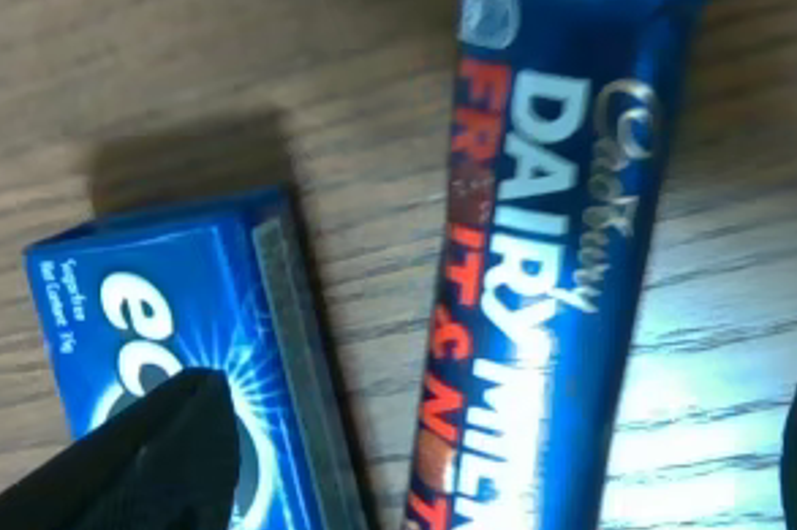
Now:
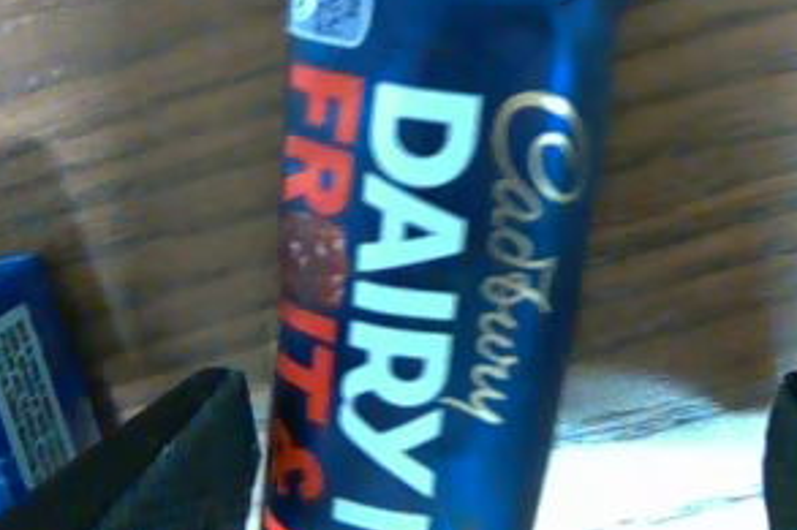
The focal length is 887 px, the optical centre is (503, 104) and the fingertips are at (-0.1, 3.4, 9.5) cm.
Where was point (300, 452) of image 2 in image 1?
[454, 326]
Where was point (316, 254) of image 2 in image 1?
[471, 188]
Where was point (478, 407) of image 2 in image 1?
[578, 300]
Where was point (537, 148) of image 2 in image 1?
[625, 118]
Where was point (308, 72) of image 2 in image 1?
[472, 64]
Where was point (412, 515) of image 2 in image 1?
[530, 372]
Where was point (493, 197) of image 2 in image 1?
[593, 151]
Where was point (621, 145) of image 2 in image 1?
[698, 127]
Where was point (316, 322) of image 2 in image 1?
[469, 234]
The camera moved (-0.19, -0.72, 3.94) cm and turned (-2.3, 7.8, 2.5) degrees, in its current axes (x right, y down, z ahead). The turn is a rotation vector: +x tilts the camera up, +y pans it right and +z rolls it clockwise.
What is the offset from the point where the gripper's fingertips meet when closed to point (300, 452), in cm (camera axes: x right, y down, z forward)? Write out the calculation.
Match in image 1: (454, 326)
Lens distortion: small
Without the rotation = (454, 326) rotated by (2.3, -7.8, -2.5) degrees = (341, 296)
Shift in y = 296 - 452 = -156 px
Pixels from centre = 296 - 104 = 192 px
Depth = (focal length * move down - pixels from centre * move ahead) / shift = (887 * (-0.72) - 192 * 3.94) / (-156) = (-638.64 - 756.48) / (-156) = -1395.12 / (-156) = 8.9 cm
Right of the camera = (x - centre x) * depth / focal length = (300 - 503) * 8.9 / 887 = -2.0 cm
Down from the camera = (y - centre y) * depth / focal length = (452 - 104) * 8.9 / 887 = 3.5 cm
From the fingertips = (right, down, depth) - fingertips = (-2.0, 3.5, 8.9) - (-0.1, 3.4, 9.5) = (-1.9, 0.1, -0.6) cm
Is that point where the fingertips would close? yes
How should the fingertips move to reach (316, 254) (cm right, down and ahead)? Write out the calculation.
Match in image 1: (471, 188)
Lens distortion: small
Without the rotation = (471, 188) rotated by (2.3, -7.8, -2.5) degrees = (352, 157)
Shift in y = 157 - 254 = -97 px
Pixels from centre = 157 - 104 = 53 px
Depth = (focal length * move down - pixels from centre * move ahead) / shift = (887 * (-0.72) - 53 * 3.94) / (-97) = (-638.64 - 208.82) / (-97) = -847.46 / (-97) = 8.7 cm
Right of the camera = (x - centre x) * depth / focal length = (316 - 503) * 8.7 / 887 = -1.8 cm
Down from the camera = (y - centre y) * depth / focal length = (254 - 104) * 8.7 / 887 = 1.5 cm
From the fingertips = (right, down, depth) - fingertips = (-1.8, 1.5, 8.7) - (-0.1, 3.4, 9.5) = (-1.7, -1.9, -0.8) cm
Is that point where the fingertips would close? no
